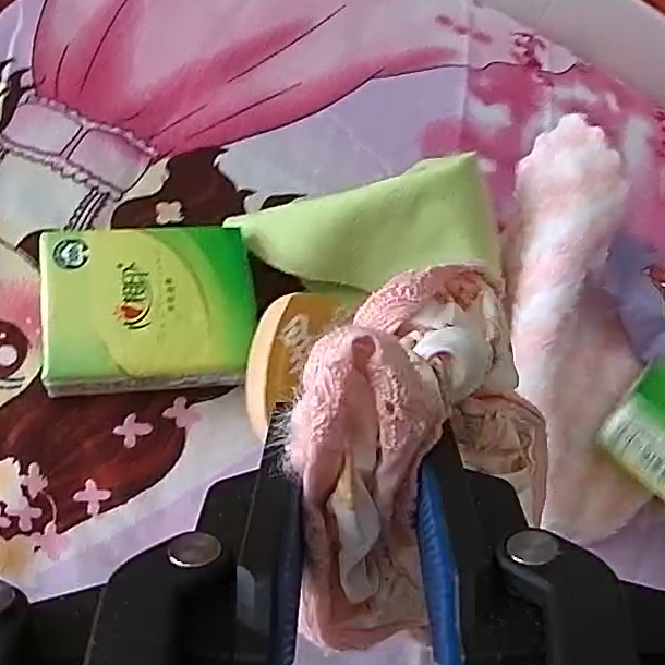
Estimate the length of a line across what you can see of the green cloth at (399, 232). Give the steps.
Physical size ≈ 7.6 cm
Opposite edges: (257, 257), (494, 216)
Apparent size = √((494 − 257)² + (257 − 216)²) = 241 px
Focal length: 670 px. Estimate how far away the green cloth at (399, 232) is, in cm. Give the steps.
Depth = focal length × physical size ÷ apparent size = 670 × 7.6 ÷ 241 = 21.1 cm
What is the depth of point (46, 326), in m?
0.174
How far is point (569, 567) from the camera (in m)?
0.072
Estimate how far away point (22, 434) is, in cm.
17.5
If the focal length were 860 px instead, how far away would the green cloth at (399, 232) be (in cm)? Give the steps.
Depth = focal length × physical size ÷ apparent size = 860 × 7.6 ÷ 241 = 27.1 cm
